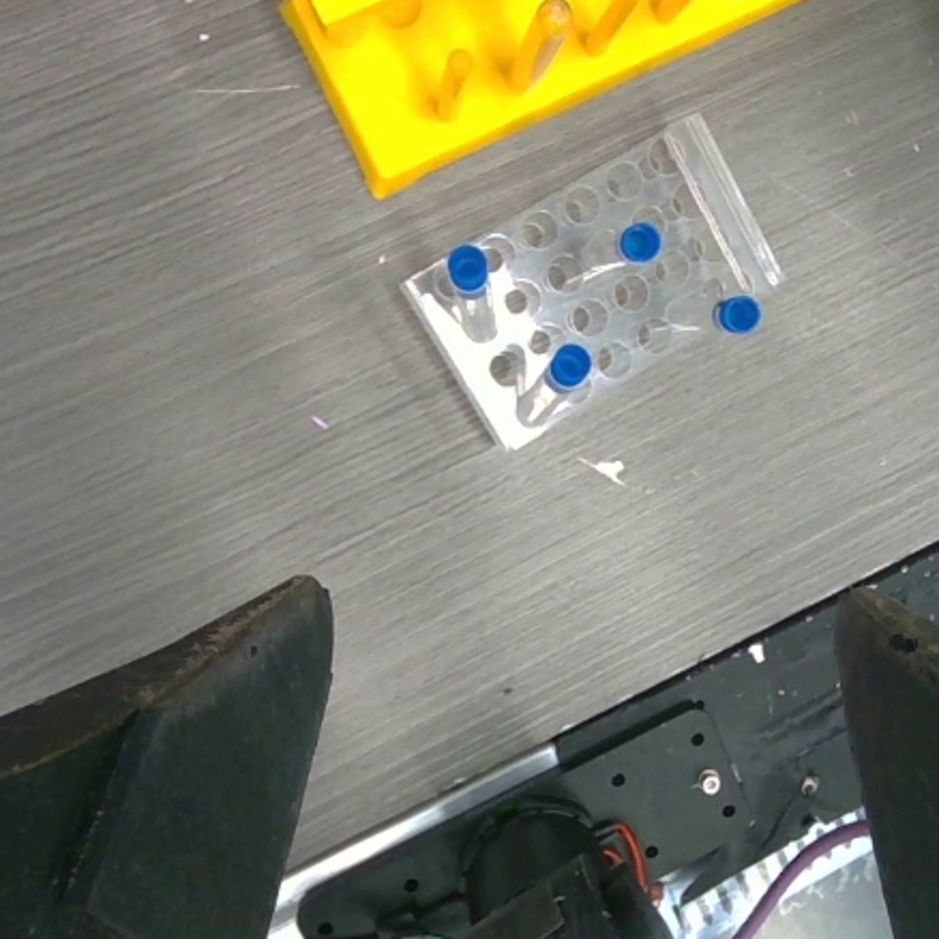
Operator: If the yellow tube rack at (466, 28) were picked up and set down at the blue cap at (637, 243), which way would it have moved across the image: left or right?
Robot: right
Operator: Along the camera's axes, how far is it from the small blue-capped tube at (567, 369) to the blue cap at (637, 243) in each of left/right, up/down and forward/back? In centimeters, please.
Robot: right by 2.4, then up by 4.2, then back by 0.3
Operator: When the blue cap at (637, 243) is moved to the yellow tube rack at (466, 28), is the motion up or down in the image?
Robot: up
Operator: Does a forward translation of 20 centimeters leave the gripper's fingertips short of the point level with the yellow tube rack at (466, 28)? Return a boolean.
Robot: true
